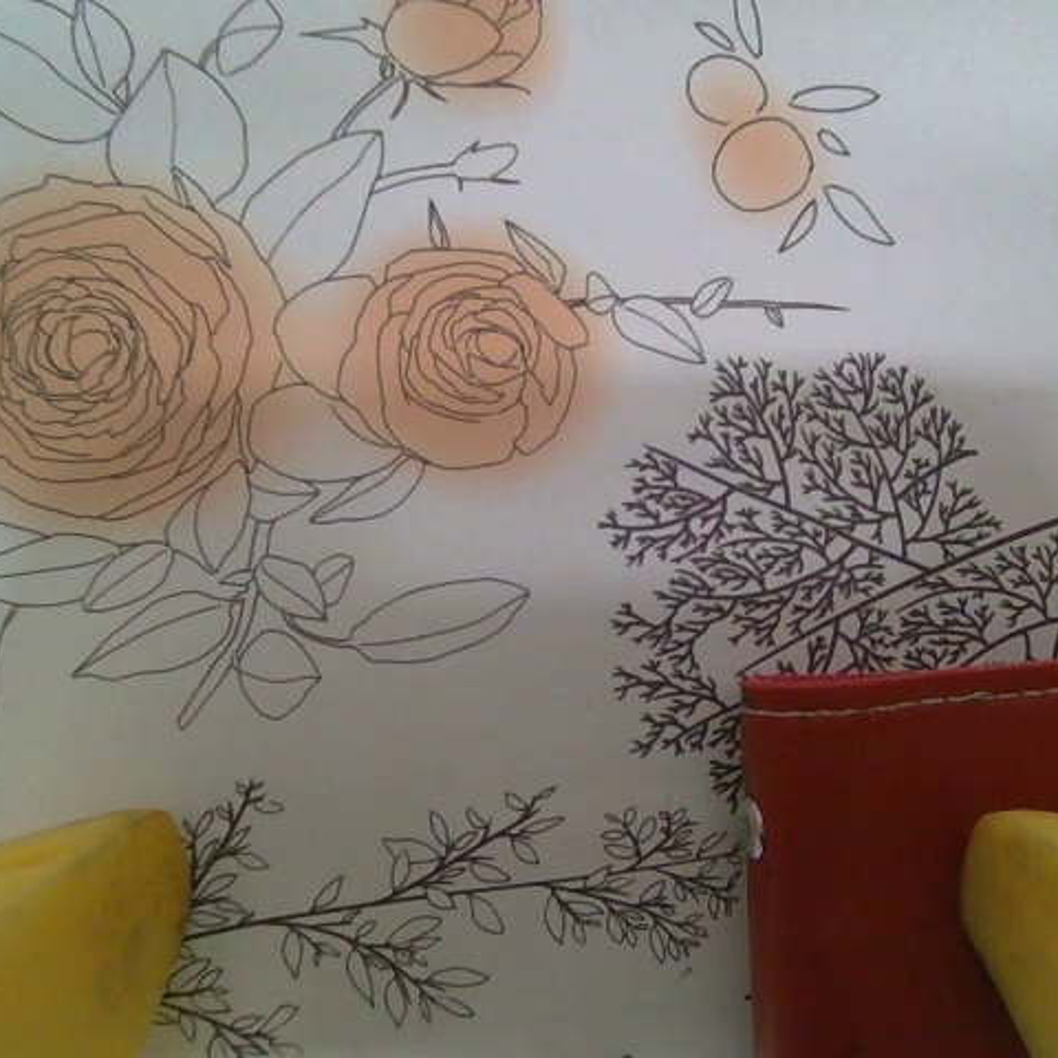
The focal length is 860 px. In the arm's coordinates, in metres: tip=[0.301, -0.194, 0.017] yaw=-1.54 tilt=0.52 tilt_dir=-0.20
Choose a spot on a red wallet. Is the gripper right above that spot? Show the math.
Red wallet: at (873, 772)
Going straight down, the gripper lands at: (603, 829)
Gap right in the picture ≈ 0.028 m
Gap up in the picture ≈ 0.007 m
Picture right, in the arm's axes = (cos(yaw), sin(yaw)) = (cos(-1.54), sin(-1.54)) = (0.031, -1.000)
Picture up, in the arm's axes = (-sin(yaw), cos(yaw)) = (1.000, 0.031)
Move = gap right × picture right + gap up × picture up = 0.028 × (0.031, -1.000) + 0.007 × (1.000, 0.031) = (0.008, -0.028) m
Goal = tip + move = (0.301, -0.194) + (0.008, -0.028) = (0.309, -0.222) m
Length of the move = √(0.008² + (-0.028)²) = 0.029 m
Lined up (within 0.02 m)? 0.029 ≥ 0.02, so no
